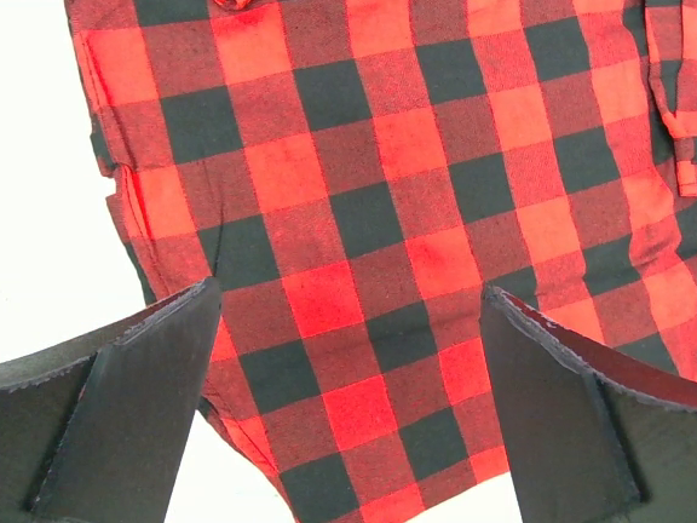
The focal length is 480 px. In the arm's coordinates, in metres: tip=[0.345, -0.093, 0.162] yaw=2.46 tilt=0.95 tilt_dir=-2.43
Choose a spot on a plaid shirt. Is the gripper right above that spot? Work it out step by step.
Plaid shirt: at (362, 132)
Spot straight below the gripper: (301, 276)
Error right in the picture: about 0.036 m
Error up in the picture: about 0.089 m
Picture right, in the arm's axes = (cos(yaw), sin(yaw)) = (cos(2.46), sin(2.46)) = (-0.777, 0.630)
Picture up, in the arm's axes = (-sin(yaw), cos(yaw)) = (-0.630, -0.777)
Move = error right * picture right + error up * picture up = 0.036 * (-0.777, 0.630) + 0.089 * (-0.630, -0.777) = (-0.084, -0.046) m
Goal = tip + move = (0.345, -0.093) + (-0.084, -0.046) = (0.261, -0.139) m
Distance to move = sqrt((-0.084)^2 + (-0.046)^2) = 0.096 m
Lined up (within 0.02 m)? 0.096 >= 0.02, so no
